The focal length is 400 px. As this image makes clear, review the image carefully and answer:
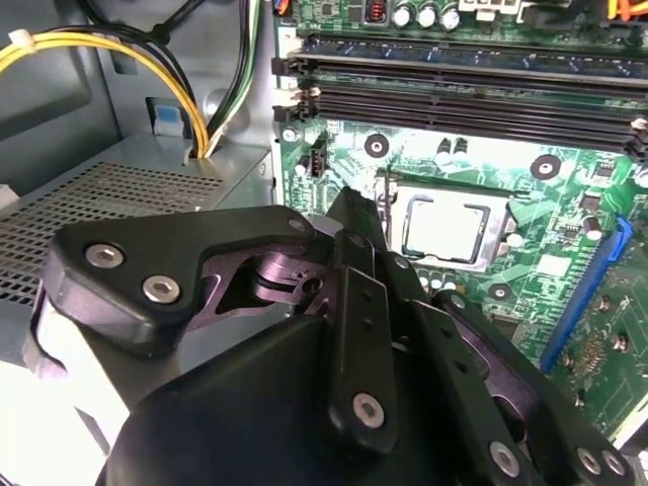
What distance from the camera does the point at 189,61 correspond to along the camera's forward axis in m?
0.203

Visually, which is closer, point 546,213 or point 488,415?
point 488,415

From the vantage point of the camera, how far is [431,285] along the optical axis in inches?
8.81

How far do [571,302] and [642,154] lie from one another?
3.48 inches

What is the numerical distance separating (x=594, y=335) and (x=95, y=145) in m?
0.278

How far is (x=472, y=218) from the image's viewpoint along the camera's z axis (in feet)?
0.633

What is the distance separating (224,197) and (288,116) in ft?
0.148

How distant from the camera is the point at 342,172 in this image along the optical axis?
205mm

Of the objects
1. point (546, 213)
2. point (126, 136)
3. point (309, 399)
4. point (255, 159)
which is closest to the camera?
point (309, 399)

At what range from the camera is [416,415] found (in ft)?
0.252

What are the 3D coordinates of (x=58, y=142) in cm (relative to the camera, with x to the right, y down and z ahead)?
(-13.7, -5.1, 20.6)

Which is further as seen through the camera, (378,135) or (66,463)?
(378,135)

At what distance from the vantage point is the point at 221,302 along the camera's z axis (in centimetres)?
10.3

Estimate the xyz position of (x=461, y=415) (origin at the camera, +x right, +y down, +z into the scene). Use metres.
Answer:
(0.024, 0.031, 0.070)

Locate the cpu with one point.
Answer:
(446, 227)

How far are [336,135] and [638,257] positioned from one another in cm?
13.8

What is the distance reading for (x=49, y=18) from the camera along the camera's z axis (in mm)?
186

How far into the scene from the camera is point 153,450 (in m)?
0.051
